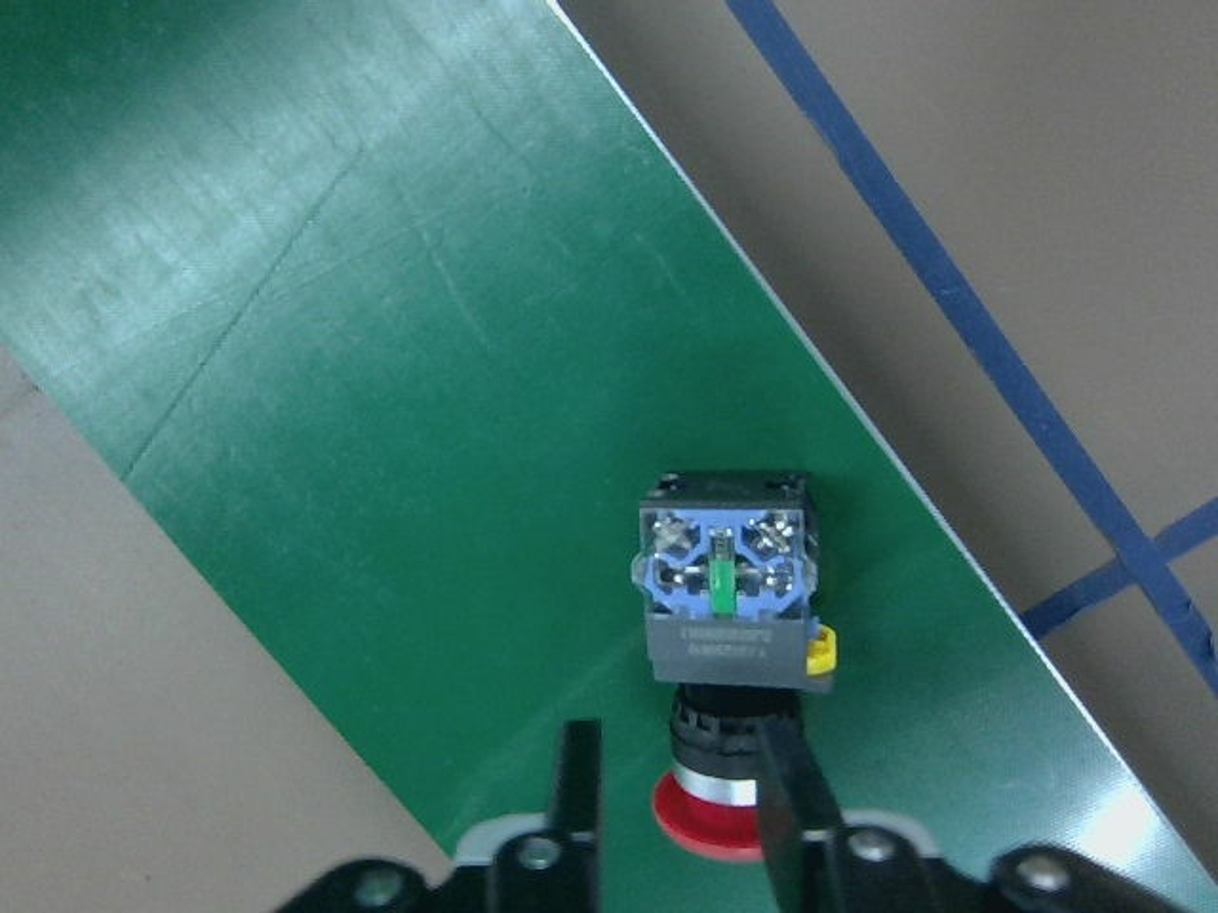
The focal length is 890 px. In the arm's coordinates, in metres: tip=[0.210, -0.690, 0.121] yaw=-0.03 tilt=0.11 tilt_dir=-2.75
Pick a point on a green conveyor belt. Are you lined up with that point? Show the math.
Green conveyor belt: at (362, 274)
Spot straight below the gripper: (682, 704)
Gap right in the picture ≈ -0.071 m
Gap up in the picture ≈ 0.093 m
Picture right, in the arm's axes = (cos(yaw), sin(yaw)) = (cos(-0.03), sin(-0.03)) = (1.000, -0.030)
Picture up, in the arm's axes = (-sin(yaw), cos(yaw)) = (0.030, 1.000)
Move = gap right * picture right + gap up * picture up = -0.071 * (1.000, -0.030) + 0.093 * (0.030, 1.000) = (-0.068, 0.095) m
Target = tip + move = (0.210, -0.690) + (-0.068, 0.095) = (0.142, -0.595) m
Length of the move = sqrt((-0.068)^2 + 0.095^2) = 0.117 m
Lined up (within 0.02 m)? 0.117 >= 0.02, so no
